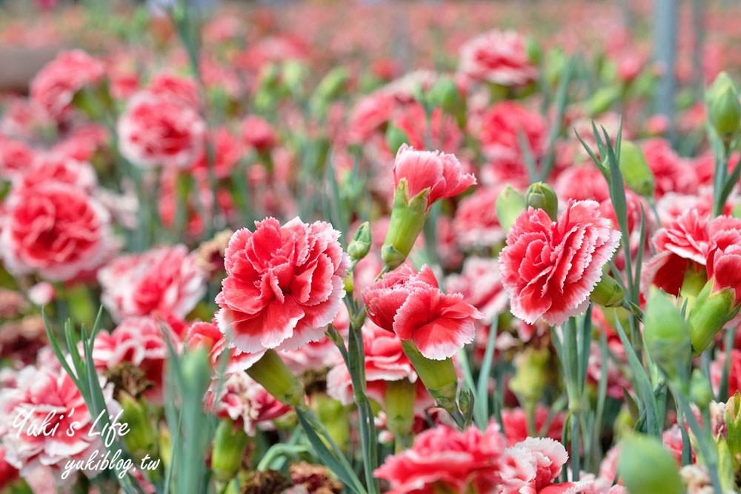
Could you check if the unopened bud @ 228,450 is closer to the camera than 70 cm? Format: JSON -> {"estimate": true}
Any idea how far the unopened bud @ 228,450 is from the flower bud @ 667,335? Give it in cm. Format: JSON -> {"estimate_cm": 23.4}
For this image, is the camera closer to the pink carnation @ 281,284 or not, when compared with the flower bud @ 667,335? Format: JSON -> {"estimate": false}
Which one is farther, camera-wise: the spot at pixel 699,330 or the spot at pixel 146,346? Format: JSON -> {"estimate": "spot at pixel 146,346"}
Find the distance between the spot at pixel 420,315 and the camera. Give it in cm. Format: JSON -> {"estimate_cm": 43.0}
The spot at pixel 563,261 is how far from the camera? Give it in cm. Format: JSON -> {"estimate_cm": 42.9}
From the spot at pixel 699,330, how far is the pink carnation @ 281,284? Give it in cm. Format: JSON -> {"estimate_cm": 15.9}
